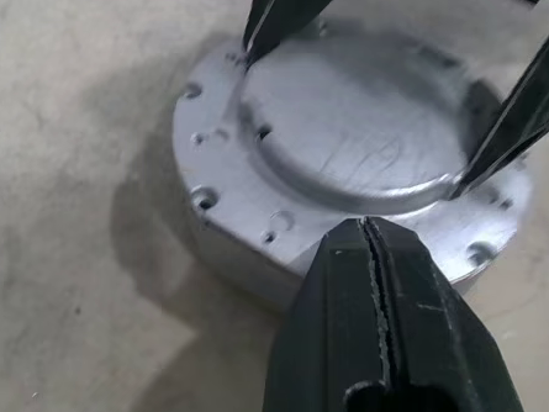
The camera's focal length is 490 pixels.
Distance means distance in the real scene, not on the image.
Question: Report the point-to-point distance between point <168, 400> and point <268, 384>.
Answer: 6.2 centimeters.

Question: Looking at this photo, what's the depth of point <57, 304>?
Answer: 13.0 centimeters.

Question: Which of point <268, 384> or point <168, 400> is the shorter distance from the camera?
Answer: Point <268, 384>.

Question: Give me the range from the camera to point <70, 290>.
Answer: 13.2 centimeters.

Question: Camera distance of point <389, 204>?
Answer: 10.7 centimeters.

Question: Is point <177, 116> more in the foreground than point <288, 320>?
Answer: No.

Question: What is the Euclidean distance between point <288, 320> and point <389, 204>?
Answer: 4.5 centimeters.

